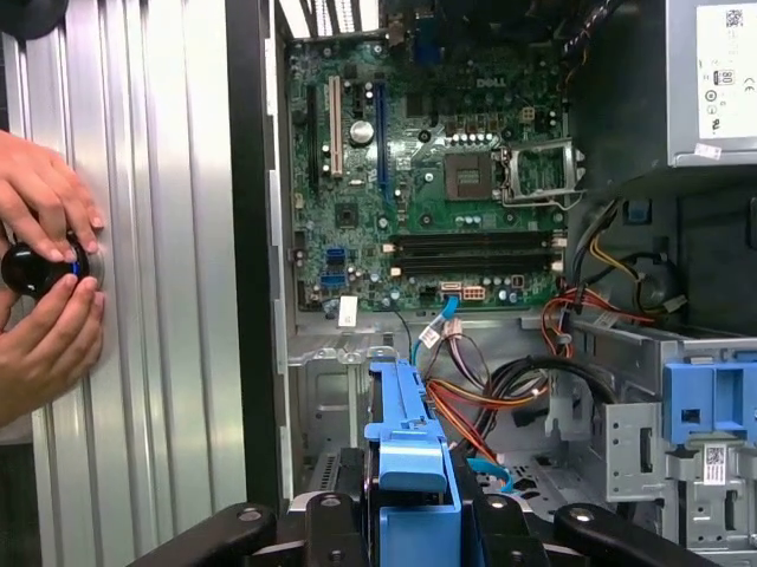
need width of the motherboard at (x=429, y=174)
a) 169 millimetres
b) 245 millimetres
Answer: b)
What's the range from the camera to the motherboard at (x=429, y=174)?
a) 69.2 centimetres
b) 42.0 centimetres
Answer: b)
